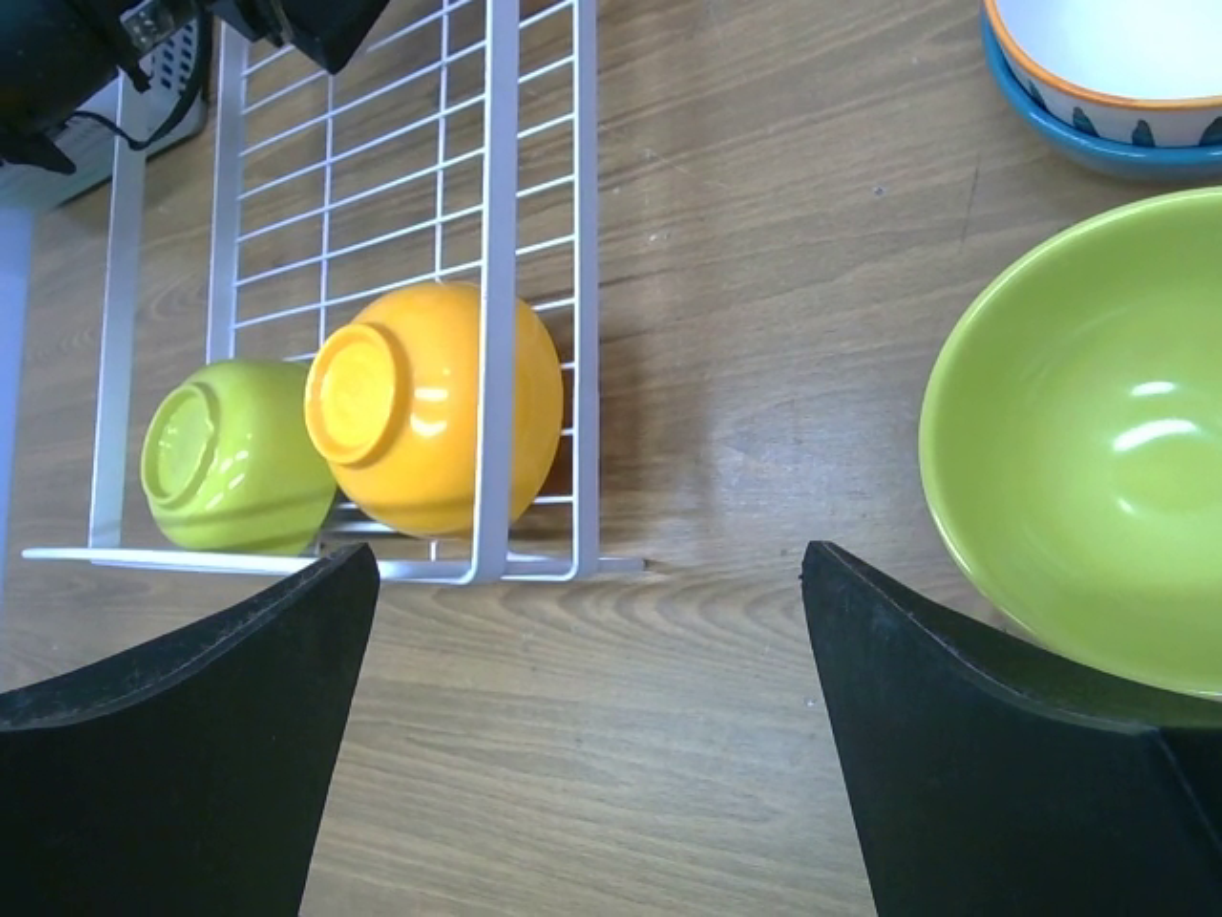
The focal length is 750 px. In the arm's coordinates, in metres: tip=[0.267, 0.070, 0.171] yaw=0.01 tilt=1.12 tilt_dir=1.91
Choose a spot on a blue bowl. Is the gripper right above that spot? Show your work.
Blue bowl: at (1148, 163)
Spot straight below the gripper: (832, 567)
Gap right in the image ≈ 0.106 m
Gap up in the image ≈ 0.106 m
Image right, in the arm's axes = (cos(yaw), sin(yaw)) = (cos(0.01), sin(0.01)) = (1.000, 0.010)
Image up, in the arm's axes = (-sin(yaw), cos(yaw)) = (-0.010, 1.000)
Move = gap right × image right + gap up × image up = 0.106 × (1.000, 0.010) + 0.106 × (-0.010, 1.000) = (0.105, 0.107) m
New position = tip + move = (0.267, 0.070) + (0.105, 0.107) = (0.372, 0.177) m
Distance to move = √(0.105² + 0.107²) = 0.150 m
Lined up (within 0.02 m)? 0.150 ≥ 0.02, so no
